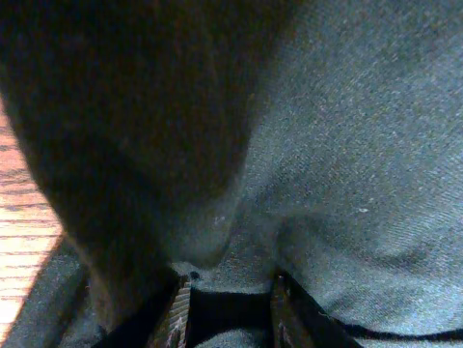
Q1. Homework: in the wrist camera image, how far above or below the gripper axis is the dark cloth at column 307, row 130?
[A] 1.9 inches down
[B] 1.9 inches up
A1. [B] 1.9 inches up

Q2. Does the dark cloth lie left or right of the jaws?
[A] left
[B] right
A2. [B] right

